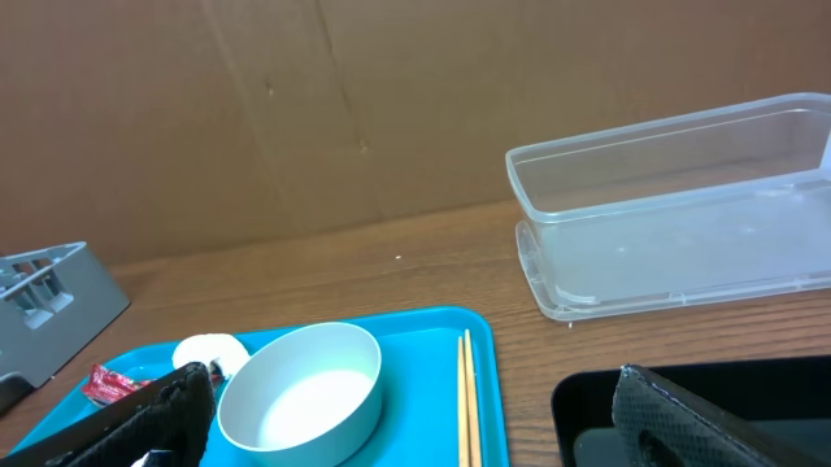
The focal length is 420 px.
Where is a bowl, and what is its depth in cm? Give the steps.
Pixel: (299, 410)
Edges: (222, 395), (381, 395)
Span in the image = 381 − 222 = 159 px
True span ≈ 11.7 cm
Depth = focal length × true span ÷ span in the image = 420 × 11.7 ÷ 159 = 30.9 cm
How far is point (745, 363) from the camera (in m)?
0.233
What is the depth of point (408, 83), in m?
0.559
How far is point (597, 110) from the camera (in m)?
0.554
